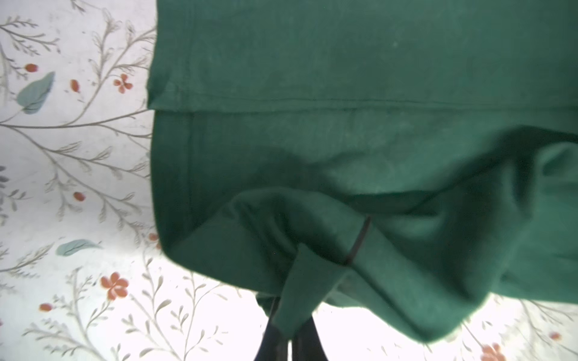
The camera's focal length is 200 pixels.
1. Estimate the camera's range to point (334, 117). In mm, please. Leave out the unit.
126
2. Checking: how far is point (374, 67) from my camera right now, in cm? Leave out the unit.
12.5
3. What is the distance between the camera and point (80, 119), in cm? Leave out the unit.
14.0
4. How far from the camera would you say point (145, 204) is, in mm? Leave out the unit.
142
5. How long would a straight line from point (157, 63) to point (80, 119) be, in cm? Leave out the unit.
6.8
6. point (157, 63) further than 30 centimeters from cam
no
